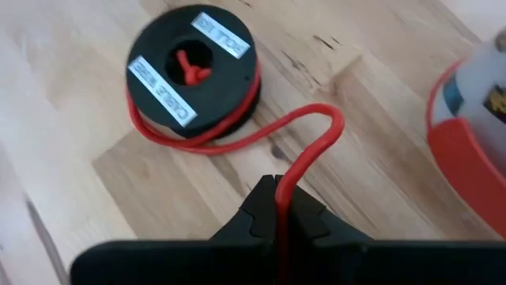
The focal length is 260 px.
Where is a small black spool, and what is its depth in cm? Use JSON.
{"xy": [215, 97], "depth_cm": 12.3}
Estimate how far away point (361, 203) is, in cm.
13.8
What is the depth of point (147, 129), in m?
0.152
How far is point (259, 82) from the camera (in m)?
0.153
